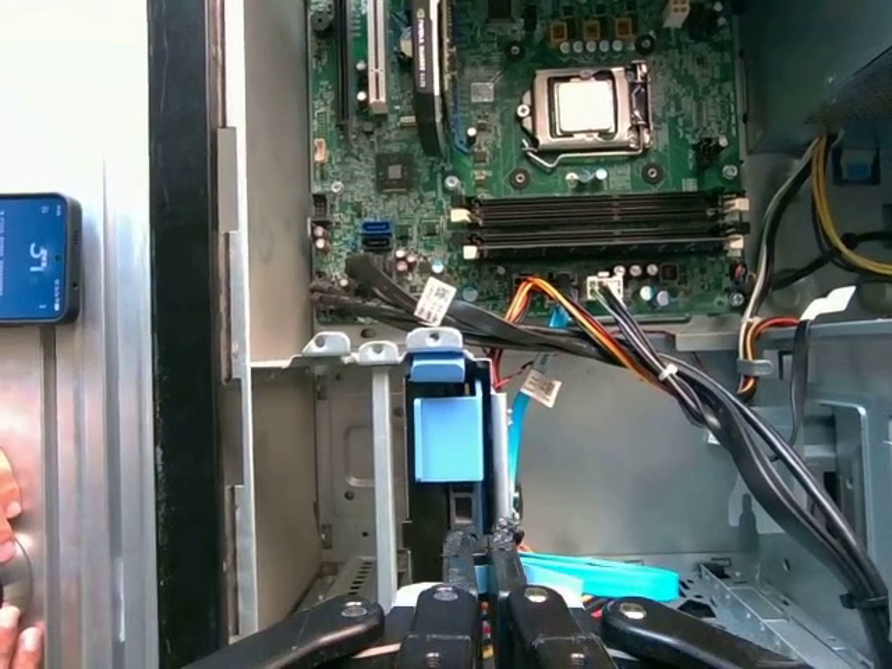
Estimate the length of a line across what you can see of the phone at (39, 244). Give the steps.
Real size ≈ 7.8 cm
Opposite edges: (39, 194), (39, 324)
Apparent size = 324 - 194 = 130 px
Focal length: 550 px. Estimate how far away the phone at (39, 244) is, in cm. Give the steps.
Depth = focal length * real size / apparent size = 550 * 7.8 / 130 = 33.0 cm
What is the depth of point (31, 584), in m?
0.34
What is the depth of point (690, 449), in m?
0.32
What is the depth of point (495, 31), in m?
0.32
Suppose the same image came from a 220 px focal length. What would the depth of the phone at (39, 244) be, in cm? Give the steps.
Depth = focal length * real size / apparent size = 220 * 7.8 / 130 = 13.2 cm
